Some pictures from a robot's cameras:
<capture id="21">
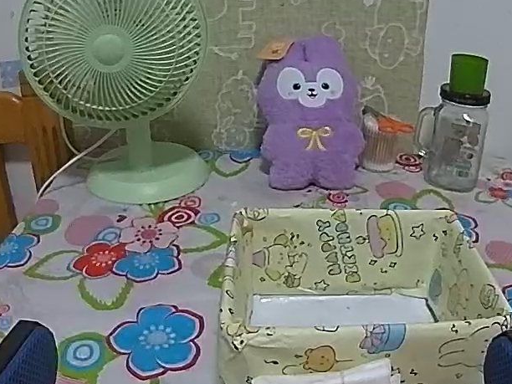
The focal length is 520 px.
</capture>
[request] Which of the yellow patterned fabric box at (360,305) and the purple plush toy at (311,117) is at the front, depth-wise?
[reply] yellow patterned fabric box
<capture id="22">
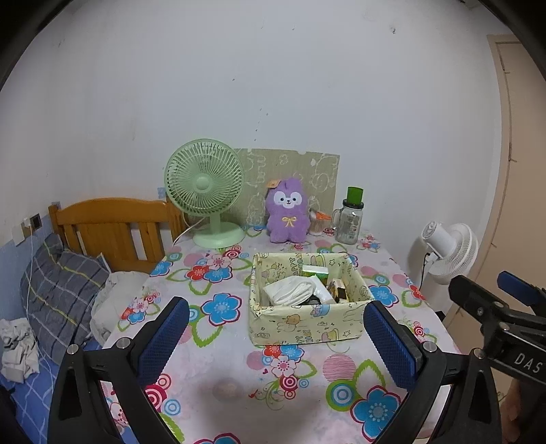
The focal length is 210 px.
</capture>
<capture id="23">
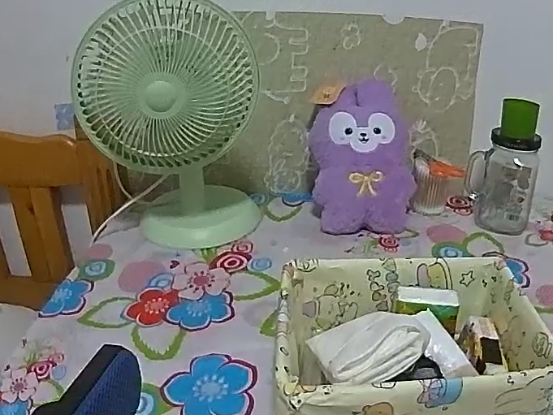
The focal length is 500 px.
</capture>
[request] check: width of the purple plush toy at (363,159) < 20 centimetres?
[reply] Yes.
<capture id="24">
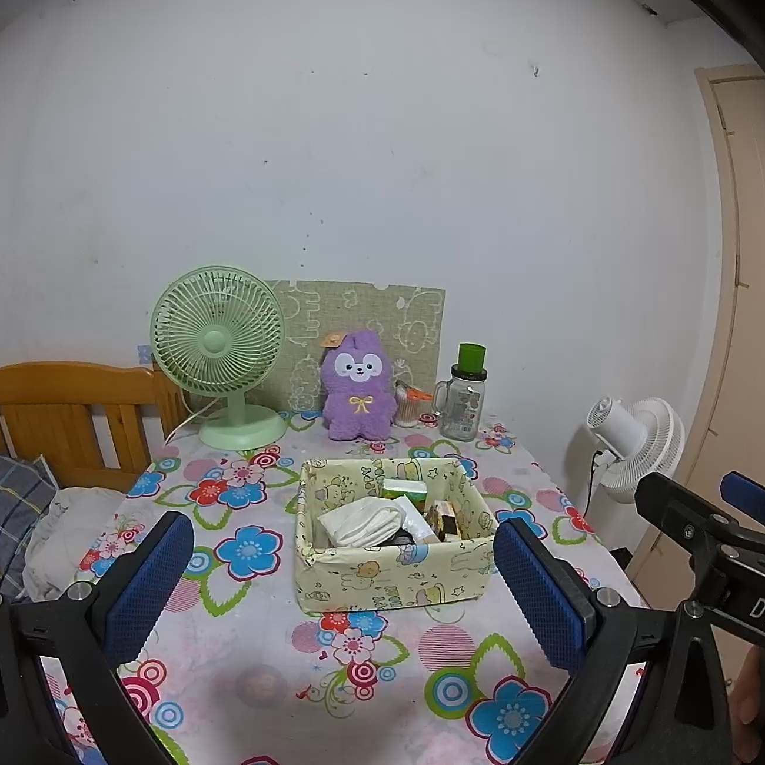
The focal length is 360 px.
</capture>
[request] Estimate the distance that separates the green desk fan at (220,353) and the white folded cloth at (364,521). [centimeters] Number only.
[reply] 34.0
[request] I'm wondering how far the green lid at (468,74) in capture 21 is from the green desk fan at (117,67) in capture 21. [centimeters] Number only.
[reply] 44.6
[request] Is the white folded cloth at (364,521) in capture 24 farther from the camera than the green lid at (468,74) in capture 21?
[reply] No.
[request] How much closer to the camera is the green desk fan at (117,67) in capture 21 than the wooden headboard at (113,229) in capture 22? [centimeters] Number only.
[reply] 21.2
